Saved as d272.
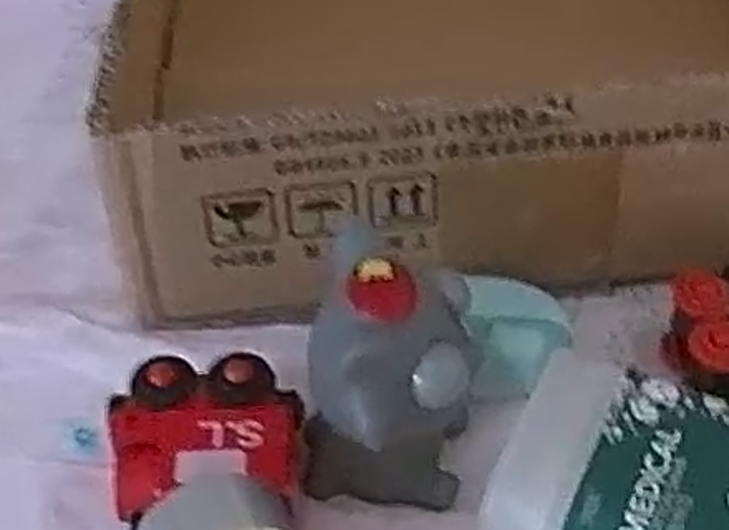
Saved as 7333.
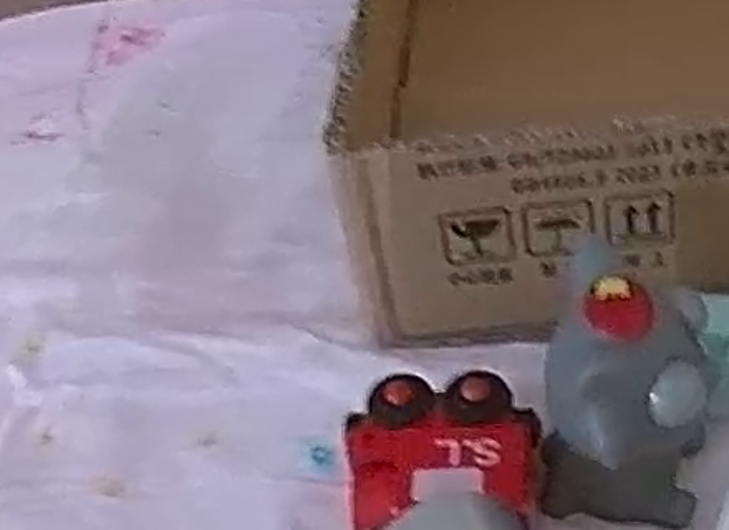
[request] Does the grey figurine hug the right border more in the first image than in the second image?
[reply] No.
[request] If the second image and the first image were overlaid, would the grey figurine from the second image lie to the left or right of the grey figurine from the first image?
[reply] Right.
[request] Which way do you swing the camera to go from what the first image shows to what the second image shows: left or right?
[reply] Left.
